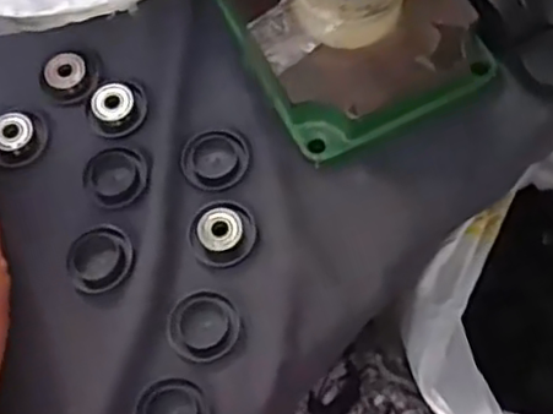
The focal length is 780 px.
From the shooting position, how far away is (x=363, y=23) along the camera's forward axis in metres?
0.379

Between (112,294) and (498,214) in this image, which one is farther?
(498,214)

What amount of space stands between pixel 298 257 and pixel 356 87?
0.293 feet

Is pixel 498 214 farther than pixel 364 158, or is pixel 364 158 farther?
pixel 498 214

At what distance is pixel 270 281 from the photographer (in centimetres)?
38.4

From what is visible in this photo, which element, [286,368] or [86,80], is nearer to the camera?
[286,368]

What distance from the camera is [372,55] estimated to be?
15.43 inches

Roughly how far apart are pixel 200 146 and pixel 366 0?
11.3 cm

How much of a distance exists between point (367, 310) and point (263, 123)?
112mm

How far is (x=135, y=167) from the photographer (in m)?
0.408

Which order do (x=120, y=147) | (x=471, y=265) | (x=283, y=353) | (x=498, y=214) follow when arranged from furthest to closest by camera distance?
(x=498, y=214) → (x=471, y=265) → (x=120, y=147) → (x=283, y=353)

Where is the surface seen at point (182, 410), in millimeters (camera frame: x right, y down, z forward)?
(-43, 93, 363)

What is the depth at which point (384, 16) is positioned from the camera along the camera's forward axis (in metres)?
0.381

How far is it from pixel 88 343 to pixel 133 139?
0.109 m

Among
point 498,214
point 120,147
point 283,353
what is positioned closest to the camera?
point 283,353

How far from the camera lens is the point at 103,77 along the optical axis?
431 millimetres

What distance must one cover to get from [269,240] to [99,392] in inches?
4.16

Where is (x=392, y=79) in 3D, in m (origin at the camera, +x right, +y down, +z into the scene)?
(0.059, -0.064, 0.388)

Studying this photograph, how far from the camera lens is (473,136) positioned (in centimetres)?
39.3

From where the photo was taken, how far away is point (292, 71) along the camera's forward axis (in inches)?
15.31

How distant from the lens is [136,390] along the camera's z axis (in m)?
0.366

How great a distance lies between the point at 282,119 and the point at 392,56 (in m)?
0.066

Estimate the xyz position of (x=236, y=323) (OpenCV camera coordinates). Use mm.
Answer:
(-19, 56, 377)
